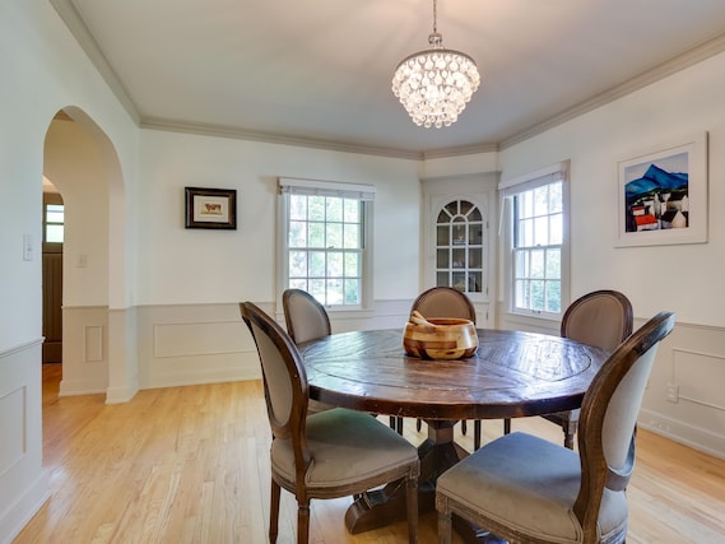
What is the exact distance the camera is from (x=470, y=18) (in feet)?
7.11

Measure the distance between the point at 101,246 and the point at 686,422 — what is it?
15.9 ft

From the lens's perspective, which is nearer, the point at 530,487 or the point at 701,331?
the point at 530,487

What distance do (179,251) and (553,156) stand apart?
12.1 ft

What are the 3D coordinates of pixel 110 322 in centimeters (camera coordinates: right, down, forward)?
(-214, 43, 341)

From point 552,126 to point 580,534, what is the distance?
3.50 m

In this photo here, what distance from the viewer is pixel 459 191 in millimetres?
4518

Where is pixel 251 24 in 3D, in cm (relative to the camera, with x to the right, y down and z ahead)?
(-64, -143, 230)

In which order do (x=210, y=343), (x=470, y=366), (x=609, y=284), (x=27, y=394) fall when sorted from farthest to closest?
(x=210, y=343), (x=609, y=284), (x=27, y=394), (x=470, y=366)

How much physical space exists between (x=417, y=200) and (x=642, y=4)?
112 inches

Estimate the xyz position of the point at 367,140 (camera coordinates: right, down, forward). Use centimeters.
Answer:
(6, -144, 430)

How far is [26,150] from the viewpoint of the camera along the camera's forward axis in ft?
6.13

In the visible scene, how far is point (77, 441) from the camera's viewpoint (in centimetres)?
266

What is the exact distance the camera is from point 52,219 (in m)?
4.89

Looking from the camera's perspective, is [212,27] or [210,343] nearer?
[212,27]

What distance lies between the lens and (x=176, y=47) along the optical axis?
2.57 meters

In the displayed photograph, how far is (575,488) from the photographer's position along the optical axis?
3.72ft

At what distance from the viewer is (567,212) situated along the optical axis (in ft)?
11.3

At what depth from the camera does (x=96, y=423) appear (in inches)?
117

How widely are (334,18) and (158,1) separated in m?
0.93

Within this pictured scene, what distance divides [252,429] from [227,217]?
2.12 metres

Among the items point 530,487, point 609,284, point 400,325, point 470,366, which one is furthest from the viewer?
point 400,325
